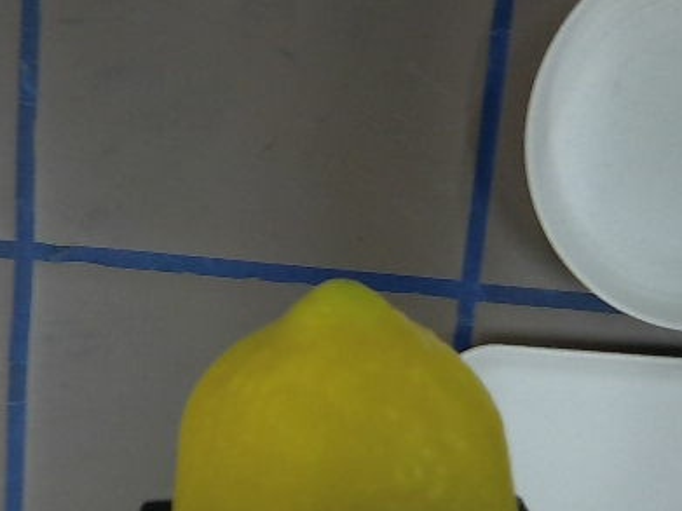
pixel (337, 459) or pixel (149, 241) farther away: pixel (149, 241)
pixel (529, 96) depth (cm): 43.0
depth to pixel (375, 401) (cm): 13.3
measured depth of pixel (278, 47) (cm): 41.2
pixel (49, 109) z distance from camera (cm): 40.6
